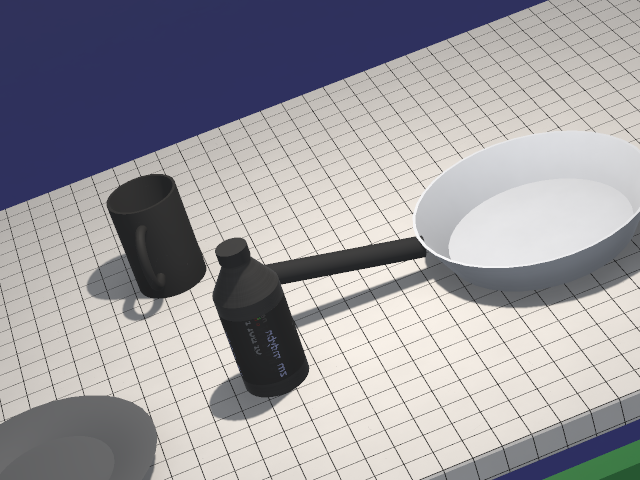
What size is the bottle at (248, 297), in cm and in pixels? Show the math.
True size ≈ 15.8 cm
Endpoints: (227, 239), (283, 393)
Size in pixels = √((283 - 227)² + (393 - 239)²) = 164 px
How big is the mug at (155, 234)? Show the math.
True size ≈ 13.0 cm
Endpoints: (135, 178), (178, 294)
Size in pixels = √((178 - 135)² + (294 - 178)²) = 124 px
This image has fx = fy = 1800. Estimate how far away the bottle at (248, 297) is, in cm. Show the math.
Depth = focal length · true size / size in pixels = 1800 · 15.8 / 164 = 173.4 cm
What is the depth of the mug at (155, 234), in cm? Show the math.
Depth = focal length · true size / size in pixels = 1800 · 13.0 / 124 = 188.7 cm
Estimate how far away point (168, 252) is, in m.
1.848
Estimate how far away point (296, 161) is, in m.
2.044
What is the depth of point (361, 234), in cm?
187.5
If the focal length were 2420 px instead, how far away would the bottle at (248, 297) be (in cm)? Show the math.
Depth = focal length · true size / size in pixels = 2420 · 15.8 / 164 = 233.1 cm
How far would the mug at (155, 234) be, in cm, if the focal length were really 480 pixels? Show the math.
Depth = focal length · true size / size in pixels = 480 · 13.0 / 124 = 50.3 cm
